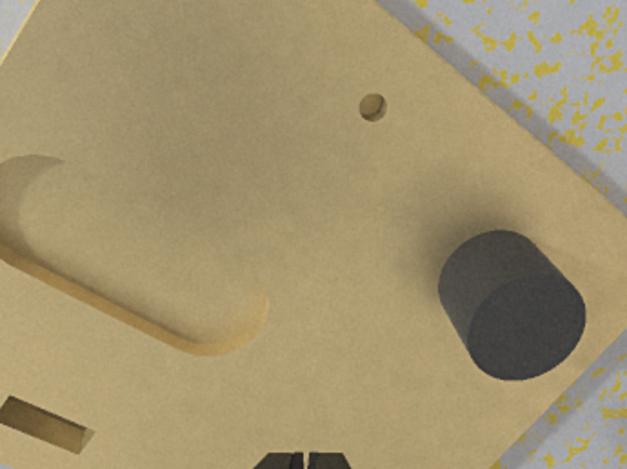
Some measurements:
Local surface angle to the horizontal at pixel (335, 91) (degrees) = 0 degrees
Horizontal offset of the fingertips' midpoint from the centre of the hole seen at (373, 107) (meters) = 0.045 meters
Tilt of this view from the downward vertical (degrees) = 26 degrees
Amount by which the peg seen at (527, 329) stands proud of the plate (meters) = 0.020 meters
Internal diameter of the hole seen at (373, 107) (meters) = 0.005 meters
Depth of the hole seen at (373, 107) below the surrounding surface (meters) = 0.005 meters
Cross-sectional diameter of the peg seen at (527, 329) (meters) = 0.024 meters
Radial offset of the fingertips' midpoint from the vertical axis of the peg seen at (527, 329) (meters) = 0.046 meters
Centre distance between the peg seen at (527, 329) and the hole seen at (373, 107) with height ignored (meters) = 0.047 meters
